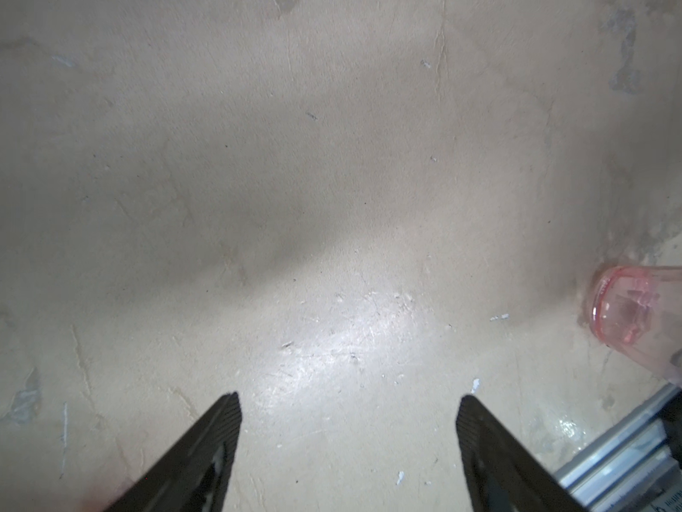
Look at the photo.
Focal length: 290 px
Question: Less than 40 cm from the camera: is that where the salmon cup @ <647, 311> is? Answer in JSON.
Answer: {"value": true}

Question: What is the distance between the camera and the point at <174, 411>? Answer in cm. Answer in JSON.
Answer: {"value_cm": 16.9}

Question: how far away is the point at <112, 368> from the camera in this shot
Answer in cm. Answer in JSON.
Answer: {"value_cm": 15.9}

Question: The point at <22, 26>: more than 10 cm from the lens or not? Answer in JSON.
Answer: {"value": true}

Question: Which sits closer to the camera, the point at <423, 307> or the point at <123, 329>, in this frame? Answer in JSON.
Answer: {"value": "point at <123, 329>"}

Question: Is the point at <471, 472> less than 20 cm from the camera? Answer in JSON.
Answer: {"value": true}

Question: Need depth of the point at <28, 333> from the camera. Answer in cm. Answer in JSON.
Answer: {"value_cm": 14.9}

